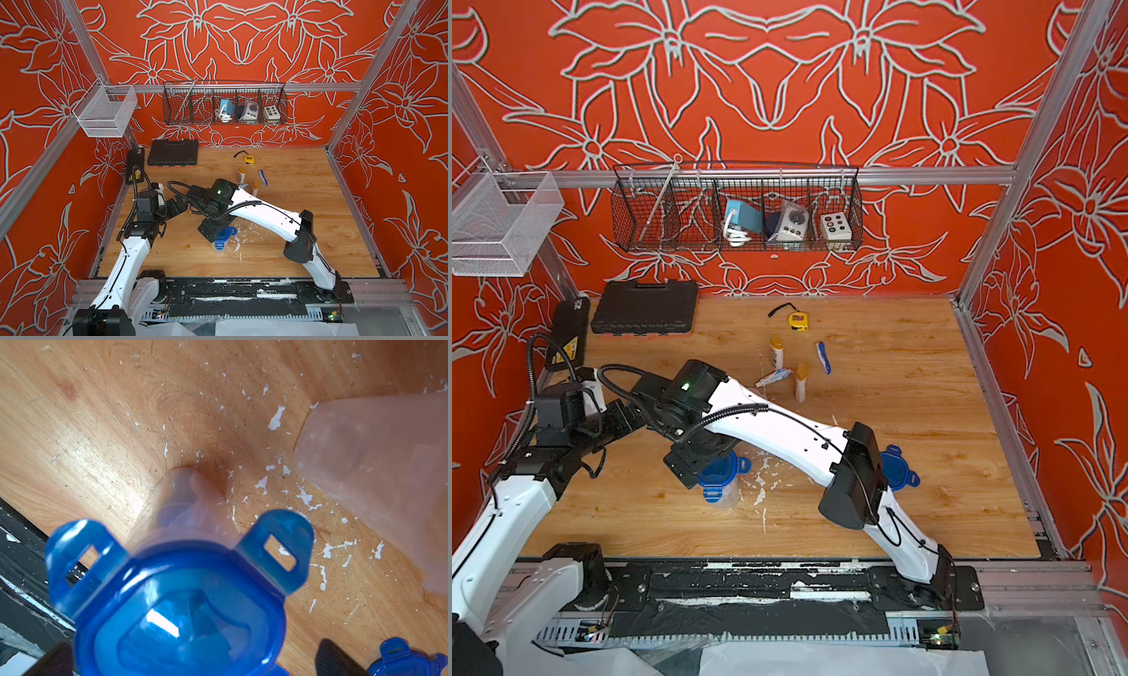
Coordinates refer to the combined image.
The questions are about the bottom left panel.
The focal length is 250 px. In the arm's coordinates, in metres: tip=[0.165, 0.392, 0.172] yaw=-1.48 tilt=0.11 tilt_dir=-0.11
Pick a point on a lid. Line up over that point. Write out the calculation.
Lid: at (179, 622)
Going straight down, the gripper lands at: (197, 645)
Gap right in the picture ≈ -0.007 m
Gap up in the picture ≈ 0.012 m
Picture right, in the arm's axes = (cos(yaw), sin(yaw)) = (cos(-1.48), sin(-1.48)) = (0.091, -0.996)
Picture up, in the arm's axes = (-sin(yaw), cos(yaw)) = (0.996, 0.091)
Move = gap right · picture right + gap up · picture up = -0.007 · (0.091, -0.996) + 0.012 · (0.996, 0.091) = (0.011, 0.008) m
Target = tip + move = (0.165, 0.392) + (0.011, 0.008) = (0.176, 0.400) m
Distance to move = √(0.011² + 0.008²) = 0.014 m
Already lined up (within 0.02 m)? 0.014 < 0.02, so yes
